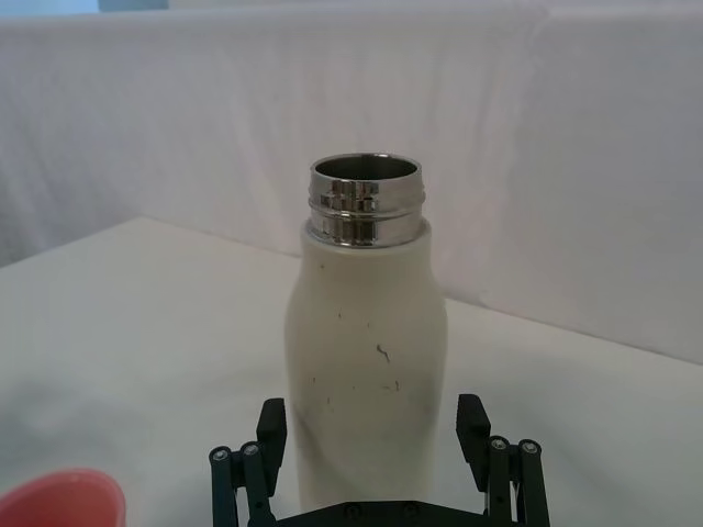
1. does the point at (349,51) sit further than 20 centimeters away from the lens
Yes.
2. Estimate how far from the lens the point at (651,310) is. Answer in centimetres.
Around 38.6 centimeters.
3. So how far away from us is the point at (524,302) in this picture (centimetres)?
Around 44.8 centimeters.
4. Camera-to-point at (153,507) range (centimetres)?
Around 27.8 centimeters.
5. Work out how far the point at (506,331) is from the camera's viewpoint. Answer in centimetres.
Around 44.0 centimeters.
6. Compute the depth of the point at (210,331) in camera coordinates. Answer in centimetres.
Around 45.8 centimeters.
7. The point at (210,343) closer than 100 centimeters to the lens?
Yes.
